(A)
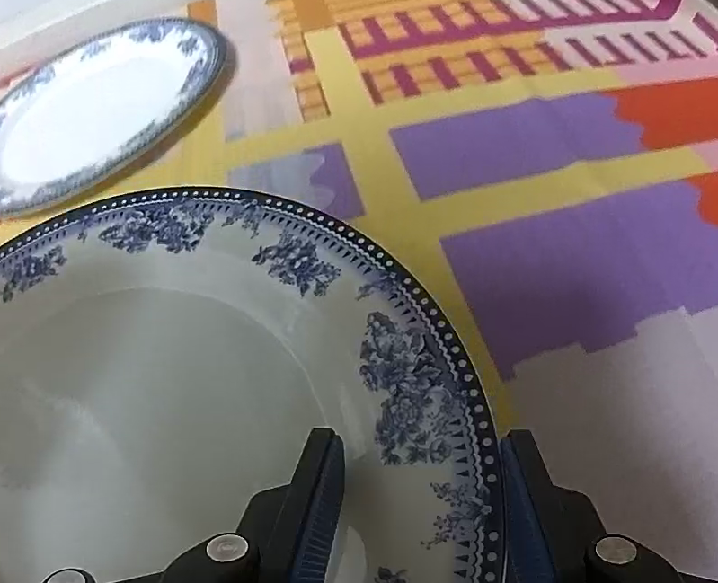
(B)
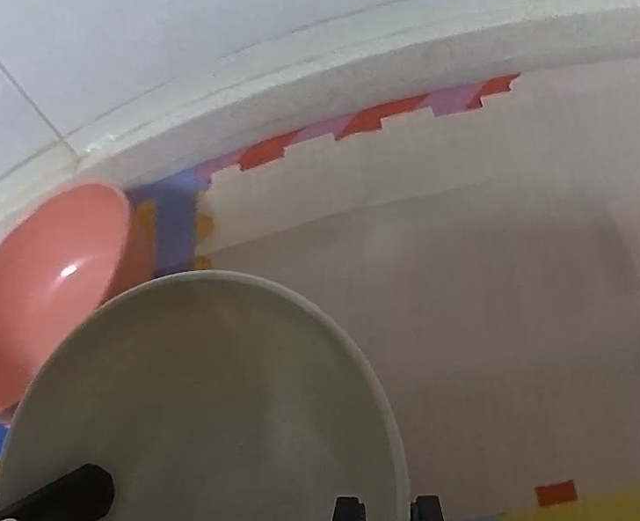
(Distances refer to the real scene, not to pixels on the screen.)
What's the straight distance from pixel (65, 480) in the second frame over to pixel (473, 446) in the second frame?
13.4 cm

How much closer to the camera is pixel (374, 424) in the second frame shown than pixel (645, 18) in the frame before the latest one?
22.3 cm

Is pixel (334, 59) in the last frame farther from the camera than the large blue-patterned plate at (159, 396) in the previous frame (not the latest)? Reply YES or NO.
YES

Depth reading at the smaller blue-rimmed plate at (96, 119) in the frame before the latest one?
33.6 cm

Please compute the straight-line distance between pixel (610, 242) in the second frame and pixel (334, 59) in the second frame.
16.0 cm

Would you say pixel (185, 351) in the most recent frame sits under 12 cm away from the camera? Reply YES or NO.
NO

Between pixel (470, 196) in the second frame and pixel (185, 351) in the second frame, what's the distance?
13.5 cm

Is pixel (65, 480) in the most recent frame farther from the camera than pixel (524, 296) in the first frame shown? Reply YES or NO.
NO

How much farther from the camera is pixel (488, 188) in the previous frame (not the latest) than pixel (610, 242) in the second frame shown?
5.4 cm

